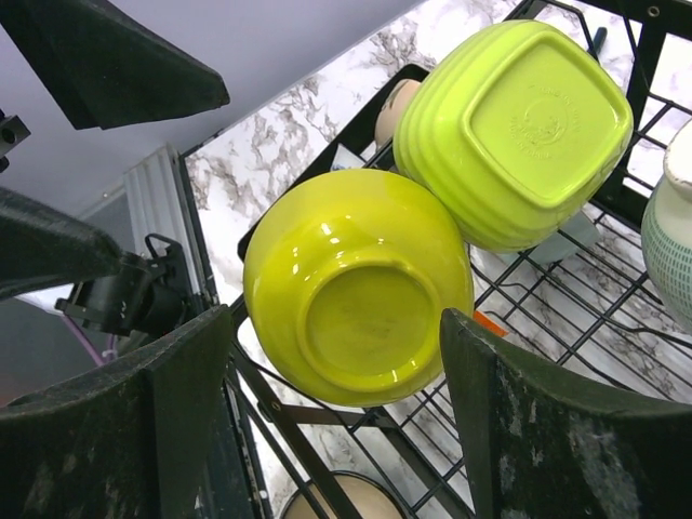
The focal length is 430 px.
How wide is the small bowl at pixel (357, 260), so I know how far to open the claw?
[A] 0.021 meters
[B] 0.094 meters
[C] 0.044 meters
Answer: B
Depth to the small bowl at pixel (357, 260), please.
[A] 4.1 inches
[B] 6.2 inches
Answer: B
